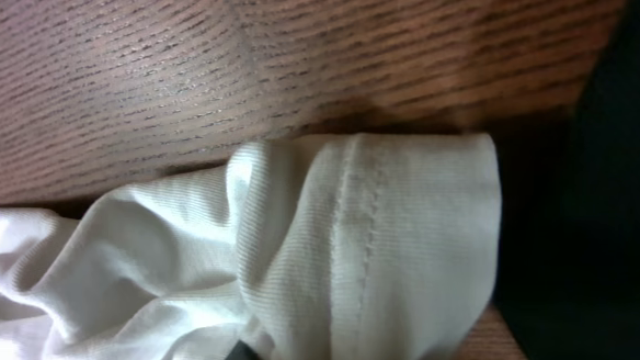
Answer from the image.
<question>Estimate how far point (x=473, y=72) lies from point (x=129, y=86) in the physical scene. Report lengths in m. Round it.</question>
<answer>0.08</answer>
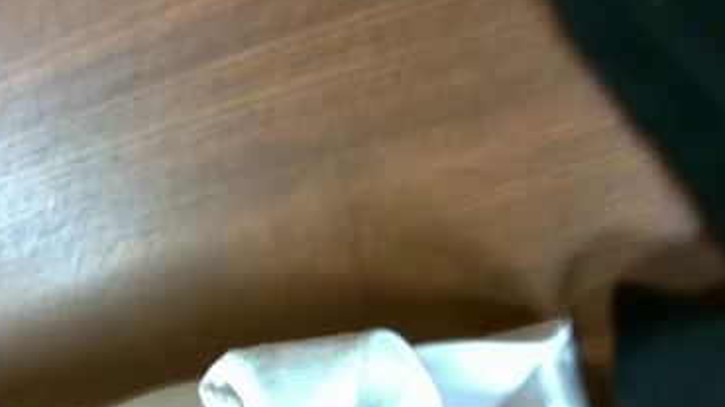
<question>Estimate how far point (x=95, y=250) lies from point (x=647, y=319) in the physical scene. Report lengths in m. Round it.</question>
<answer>0.19</answer>
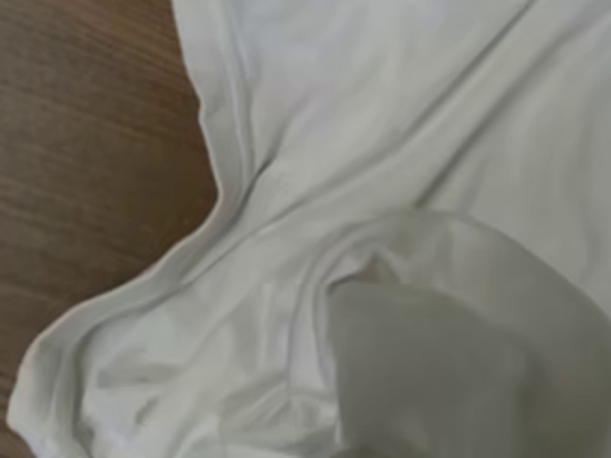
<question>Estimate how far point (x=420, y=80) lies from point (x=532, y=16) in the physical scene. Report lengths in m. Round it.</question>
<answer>0.05</answer>
